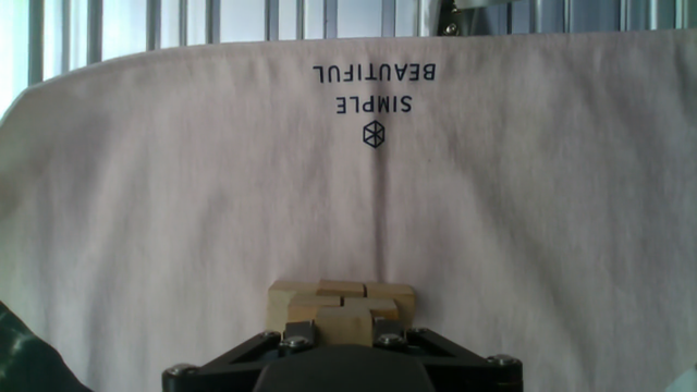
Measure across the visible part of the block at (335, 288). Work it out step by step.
Real span ≈ 2.9 cm
Edge pixels: (318, 287), (364, 290)
Apparent span = √((364 - 318)² + (290 - 287)²) = 46 px
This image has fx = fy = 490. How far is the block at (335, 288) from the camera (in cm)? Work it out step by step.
Distance = focal length · real span / apparent span = 490 · 2.9 / 46 = 30.9 cm
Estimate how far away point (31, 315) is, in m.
0.332
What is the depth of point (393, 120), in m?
0.335
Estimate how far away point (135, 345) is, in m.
0.334
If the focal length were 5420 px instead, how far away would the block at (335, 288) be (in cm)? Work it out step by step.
Distance = focal length · real span / apparent span = 5420 · 2.9 / 46 = 341.7 cm
